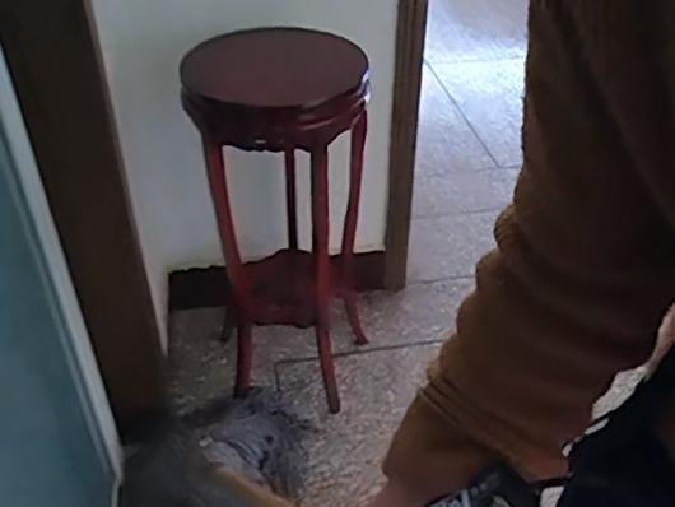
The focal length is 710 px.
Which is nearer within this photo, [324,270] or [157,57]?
[324,270]

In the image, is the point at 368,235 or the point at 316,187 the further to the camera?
the point at 368,235

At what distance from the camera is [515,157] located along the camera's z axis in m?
2.243

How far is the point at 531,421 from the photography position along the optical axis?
40.4 cm

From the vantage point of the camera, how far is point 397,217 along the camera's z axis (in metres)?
1.662

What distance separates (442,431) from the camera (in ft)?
1.412

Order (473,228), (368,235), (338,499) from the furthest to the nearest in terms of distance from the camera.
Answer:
(473,228), (368,235), (338,499)

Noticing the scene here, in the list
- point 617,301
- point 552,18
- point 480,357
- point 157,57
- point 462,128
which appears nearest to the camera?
point 552,18

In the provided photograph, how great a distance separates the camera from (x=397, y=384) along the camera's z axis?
5.059 feet

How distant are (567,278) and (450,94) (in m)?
2.380

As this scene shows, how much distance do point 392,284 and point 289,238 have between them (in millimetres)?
341

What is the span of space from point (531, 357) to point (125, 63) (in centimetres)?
111.3

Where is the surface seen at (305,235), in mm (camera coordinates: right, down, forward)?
(-71, -40, 1551)

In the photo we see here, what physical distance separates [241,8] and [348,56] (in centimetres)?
42.4

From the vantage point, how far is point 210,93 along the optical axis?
45.70 inches

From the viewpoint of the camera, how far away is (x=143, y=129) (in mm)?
1500

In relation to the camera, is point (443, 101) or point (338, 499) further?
point (443, 101)

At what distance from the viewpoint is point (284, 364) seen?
5.092 ft

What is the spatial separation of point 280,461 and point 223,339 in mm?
362

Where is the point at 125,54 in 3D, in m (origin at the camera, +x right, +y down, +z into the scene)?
(-0.386, -0.362, 1.294)

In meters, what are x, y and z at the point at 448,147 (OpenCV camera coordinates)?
(0.400, -0.382, 2.556)

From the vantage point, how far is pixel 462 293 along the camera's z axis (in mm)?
1748

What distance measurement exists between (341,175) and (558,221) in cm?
97.7
